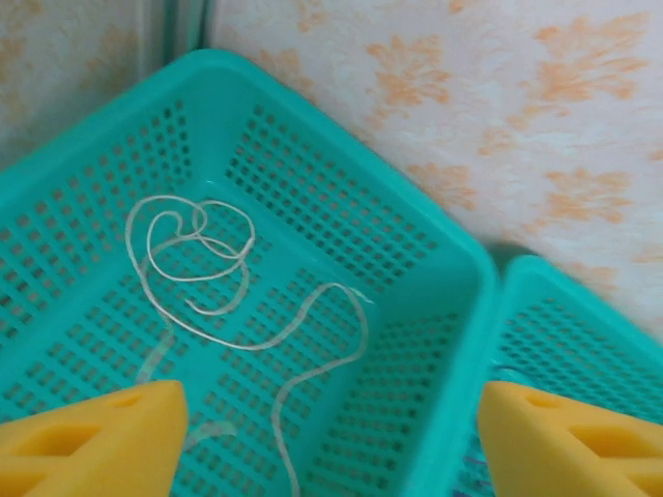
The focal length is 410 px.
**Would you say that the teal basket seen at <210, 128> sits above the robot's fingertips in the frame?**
yes

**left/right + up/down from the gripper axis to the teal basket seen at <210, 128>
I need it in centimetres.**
left 9.0, up 2.2

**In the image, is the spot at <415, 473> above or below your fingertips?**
below

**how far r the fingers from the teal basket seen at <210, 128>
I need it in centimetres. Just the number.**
25.4

